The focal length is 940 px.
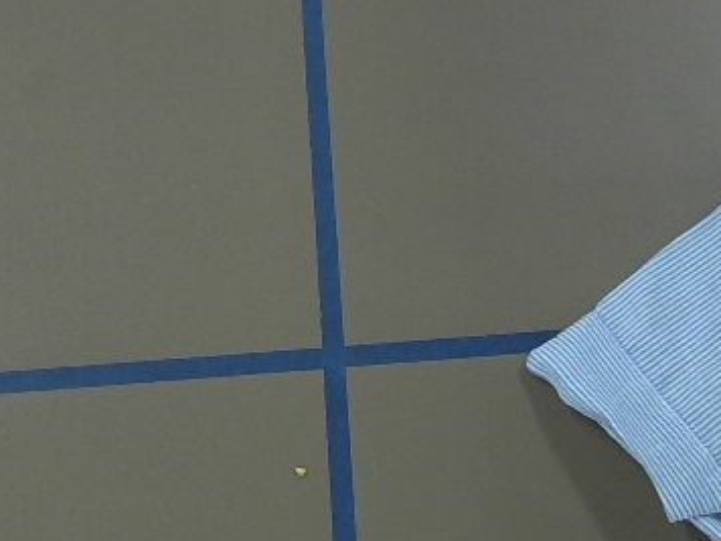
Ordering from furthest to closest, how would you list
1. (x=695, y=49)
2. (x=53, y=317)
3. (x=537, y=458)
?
1. (x=695, y=49)
2. (x=53, y=317)
3. (x=537, y=458)

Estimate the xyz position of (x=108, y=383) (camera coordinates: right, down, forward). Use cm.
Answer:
(-11.2, 5.1, 43.1)

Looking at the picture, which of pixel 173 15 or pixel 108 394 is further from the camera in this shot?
pixel 173 15

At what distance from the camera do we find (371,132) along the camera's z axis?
18.38 inches

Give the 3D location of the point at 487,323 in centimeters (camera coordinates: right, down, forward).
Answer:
(5.9, 2.4, 43.4)

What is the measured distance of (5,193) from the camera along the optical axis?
0.462 m

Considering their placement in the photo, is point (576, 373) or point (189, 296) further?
point (189, 296)

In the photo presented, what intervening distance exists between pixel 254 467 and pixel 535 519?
126mm

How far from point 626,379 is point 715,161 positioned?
0.126 m

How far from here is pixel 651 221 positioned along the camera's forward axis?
448 mm

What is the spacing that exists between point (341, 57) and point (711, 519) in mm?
282

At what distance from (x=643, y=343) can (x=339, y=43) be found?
21.2cm

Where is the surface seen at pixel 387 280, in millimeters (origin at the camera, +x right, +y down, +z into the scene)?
(13, 5, 442)

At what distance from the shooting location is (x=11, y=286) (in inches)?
17.59

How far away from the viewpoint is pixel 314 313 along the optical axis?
1.437ft

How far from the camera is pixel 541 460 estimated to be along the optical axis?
0.413 m

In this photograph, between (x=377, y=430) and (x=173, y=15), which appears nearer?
(x=377, y=430)

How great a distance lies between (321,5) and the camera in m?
0.491

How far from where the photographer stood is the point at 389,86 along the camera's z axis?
0.475 m

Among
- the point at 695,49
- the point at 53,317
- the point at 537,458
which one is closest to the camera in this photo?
the point at 537,458

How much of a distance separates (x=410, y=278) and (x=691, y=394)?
13.9 centimetres

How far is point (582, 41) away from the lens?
480 millimetres

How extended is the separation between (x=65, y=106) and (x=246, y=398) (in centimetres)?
17.1
